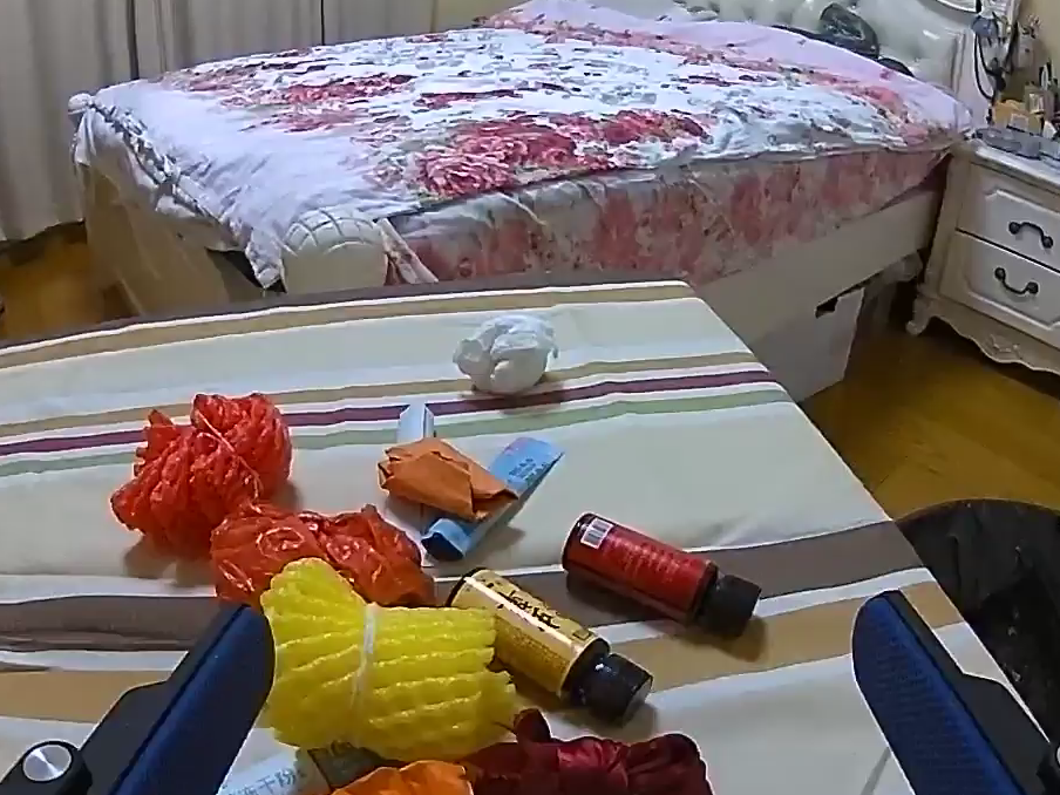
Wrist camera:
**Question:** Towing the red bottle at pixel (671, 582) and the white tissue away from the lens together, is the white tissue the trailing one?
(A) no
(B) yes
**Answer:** (A) no

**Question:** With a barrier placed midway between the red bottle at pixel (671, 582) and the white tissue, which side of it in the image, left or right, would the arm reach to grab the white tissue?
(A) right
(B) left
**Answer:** (B) left

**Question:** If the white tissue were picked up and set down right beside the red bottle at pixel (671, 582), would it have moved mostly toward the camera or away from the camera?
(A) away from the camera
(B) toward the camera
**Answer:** (B) toward the camera

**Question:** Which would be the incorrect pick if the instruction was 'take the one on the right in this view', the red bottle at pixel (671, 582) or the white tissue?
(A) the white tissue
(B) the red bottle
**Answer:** (A) the white tissue

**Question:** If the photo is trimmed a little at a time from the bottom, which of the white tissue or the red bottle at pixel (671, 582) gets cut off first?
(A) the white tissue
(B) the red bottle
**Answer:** (B) the red bottle

